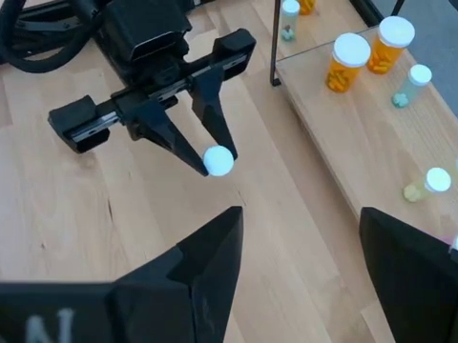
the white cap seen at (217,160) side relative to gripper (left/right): Left
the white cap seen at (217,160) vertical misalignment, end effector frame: Down: 33 mm
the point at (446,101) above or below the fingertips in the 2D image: Above
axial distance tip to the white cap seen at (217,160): 154 mm
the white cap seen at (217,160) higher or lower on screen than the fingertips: Higher
